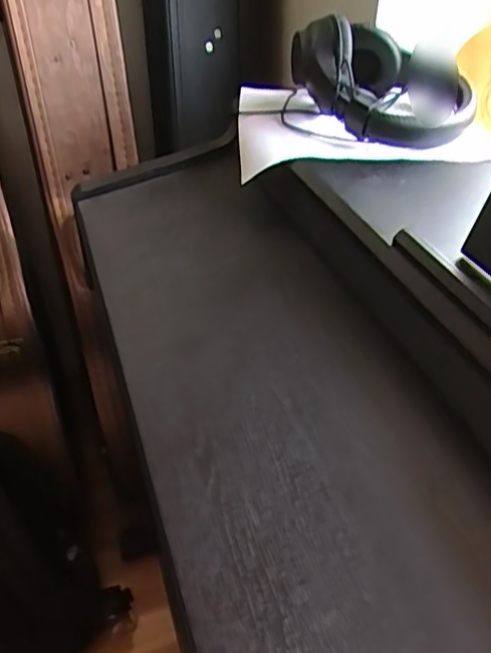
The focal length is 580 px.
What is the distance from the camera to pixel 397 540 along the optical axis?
313 mm

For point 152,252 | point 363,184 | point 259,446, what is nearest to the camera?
point 259,446

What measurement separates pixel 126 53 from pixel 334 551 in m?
0.975

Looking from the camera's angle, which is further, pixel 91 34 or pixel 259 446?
pixel 91 34

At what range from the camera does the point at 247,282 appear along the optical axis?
515 millimetres

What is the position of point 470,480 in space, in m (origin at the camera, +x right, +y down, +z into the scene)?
(0.132, 0.091, 0.335)

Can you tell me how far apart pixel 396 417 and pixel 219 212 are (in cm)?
32.0

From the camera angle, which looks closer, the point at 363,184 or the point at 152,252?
the point at 363,184

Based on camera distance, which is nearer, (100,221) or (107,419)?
(100,221)

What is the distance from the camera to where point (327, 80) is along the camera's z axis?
0.590 metres

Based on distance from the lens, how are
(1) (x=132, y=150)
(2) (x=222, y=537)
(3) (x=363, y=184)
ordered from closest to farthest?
1. (2) (x=222, y=537)
2. (3) (x=363, y=184)
3. (1) (x=132, y=150)

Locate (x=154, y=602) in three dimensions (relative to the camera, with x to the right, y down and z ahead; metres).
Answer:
(-0.167, 0.506, 1.045)

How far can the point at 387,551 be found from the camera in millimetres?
309

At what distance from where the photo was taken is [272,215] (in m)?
0.565

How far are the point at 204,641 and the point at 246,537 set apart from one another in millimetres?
59

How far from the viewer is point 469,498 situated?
32.4 cm

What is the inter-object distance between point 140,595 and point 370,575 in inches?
35.11

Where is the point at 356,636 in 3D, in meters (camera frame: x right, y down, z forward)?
(0.055, 0.152, 0.278)

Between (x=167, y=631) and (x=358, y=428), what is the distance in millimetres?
814

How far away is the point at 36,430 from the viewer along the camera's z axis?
100.9cm

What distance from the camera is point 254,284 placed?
0.509 meters

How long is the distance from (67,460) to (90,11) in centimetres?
77.7

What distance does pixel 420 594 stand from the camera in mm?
290
